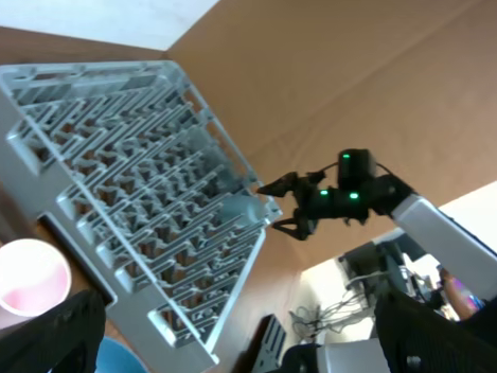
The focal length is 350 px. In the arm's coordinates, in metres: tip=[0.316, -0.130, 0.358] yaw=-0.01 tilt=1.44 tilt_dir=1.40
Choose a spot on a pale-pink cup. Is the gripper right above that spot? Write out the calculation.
Pale-pink cup: pixel (20, 286)
Where the gripper would land: below the image
Offset right in the image ≈ 0.017 m
Offset up in the image ≈ 0.160 m
Image right, in the arm's axes = (cos(yaw), sin(yaw)) = (cos(-0.01), sin(-0.01)) = (1.000, -0.010)
Image up, in the arm's axes = (-sin(yaw), cos(yaw)) = (0.010, 1.000)
Move = offset right × image right + offset up × image up = 0.017 × (1.000, -0.010) + 0.160 × (0.010, 1.000) = (0.019, 0.160) m
Goal = tip + move = (0.316, -0.130) + (0.019, 0.160) = (0.335, 0.030) m
Distance to move = √(0.019² + 0.160²) = 0.161 m
Lined up (within 0.02 m)? 0.161 ≥ 0.02, so no
